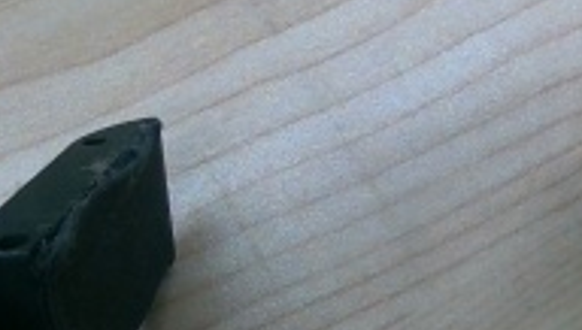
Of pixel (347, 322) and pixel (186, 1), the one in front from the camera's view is pixel (347, 322).
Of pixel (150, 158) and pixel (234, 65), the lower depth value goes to pixel (150, 158).
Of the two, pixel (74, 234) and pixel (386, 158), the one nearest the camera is pixel (74, 234).
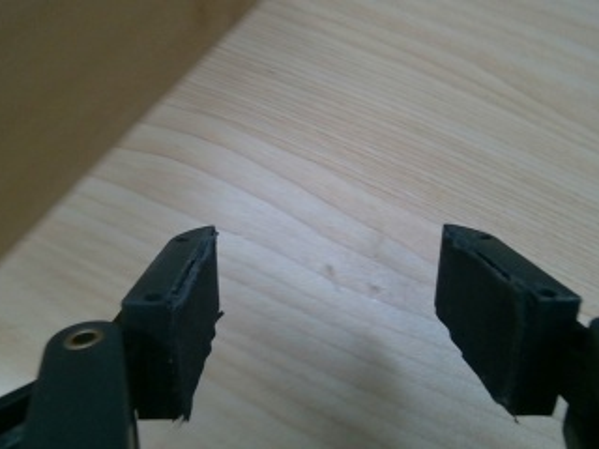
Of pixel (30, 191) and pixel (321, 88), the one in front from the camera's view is pixel (30, 191).
